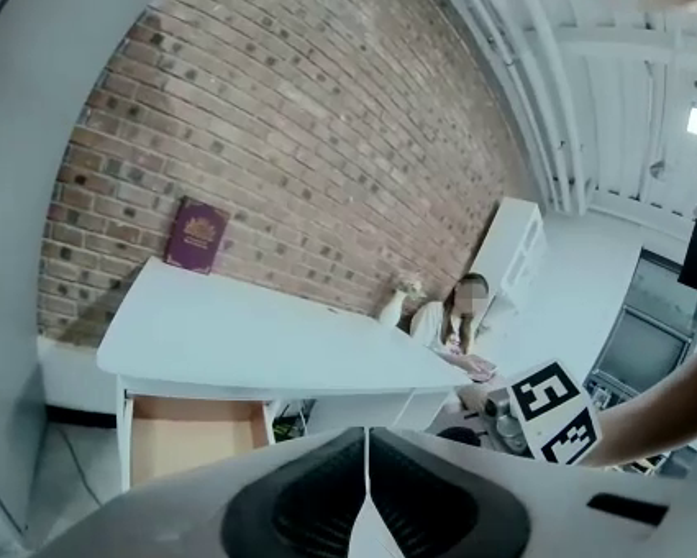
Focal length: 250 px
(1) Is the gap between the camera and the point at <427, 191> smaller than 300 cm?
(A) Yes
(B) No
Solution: (A) Yes
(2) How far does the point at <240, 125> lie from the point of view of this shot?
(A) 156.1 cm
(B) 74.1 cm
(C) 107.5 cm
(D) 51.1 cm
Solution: (B) 74.1 cm
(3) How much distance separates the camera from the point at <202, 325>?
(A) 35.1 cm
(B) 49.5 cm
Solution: (B) 49.5 cm
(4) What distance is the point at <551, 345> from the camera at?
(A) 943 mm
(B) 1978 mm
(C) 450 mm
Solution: (B) 1978 mm
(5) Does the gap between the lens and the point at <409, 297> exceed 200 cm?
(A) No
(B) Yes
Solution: (A) No
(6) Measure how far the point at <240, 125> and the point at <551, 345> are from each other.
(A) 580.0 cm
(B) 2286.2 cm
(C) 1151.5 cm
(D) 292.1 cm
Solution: (D) 292.1 cm
